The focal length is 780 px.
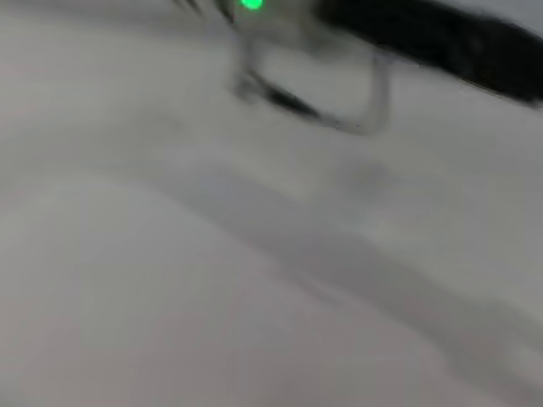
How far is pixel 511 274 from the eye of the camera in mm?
548

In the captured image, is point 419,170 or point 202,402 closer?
point 202,402

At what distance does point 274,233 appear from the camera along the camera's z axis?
52.9cm

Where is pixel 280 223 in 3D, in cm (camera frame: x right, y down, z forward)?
(0.6, 1.4, 54.0)

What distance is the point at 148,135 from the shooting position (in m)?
0.605

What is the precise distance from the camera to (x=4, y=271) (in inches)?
18.04

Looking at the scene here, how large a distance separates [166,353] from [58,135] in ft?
0.745

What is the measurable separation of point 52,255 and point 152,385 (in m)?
0.117

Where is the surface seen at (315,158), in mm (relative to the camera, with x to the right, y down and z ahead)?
(35, -35, 618)

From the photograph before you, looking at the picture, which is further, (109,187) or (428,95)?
(428,95)

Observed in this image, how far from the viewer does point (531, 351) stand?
0.484 meters

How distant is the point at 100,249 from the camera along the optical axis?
0.483 meters

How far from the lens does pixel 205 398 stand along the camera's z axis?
40.4 centimetres

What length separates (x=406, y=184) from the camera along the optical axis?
2.024 ft

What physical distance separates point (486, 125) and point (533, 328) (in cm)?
28.0

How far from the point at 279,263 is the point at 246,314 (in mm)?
55

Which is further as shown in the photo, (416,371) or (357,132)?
(357,132)

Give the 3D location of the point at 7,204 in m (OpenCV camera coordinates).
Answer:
(-0.168, 0.000, 0.510)

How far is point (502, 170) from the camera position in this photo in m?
0.669

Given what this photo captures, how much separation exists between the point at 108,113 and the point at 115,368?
0.867 ft

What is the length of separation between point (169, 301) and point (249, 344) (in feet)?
0.178
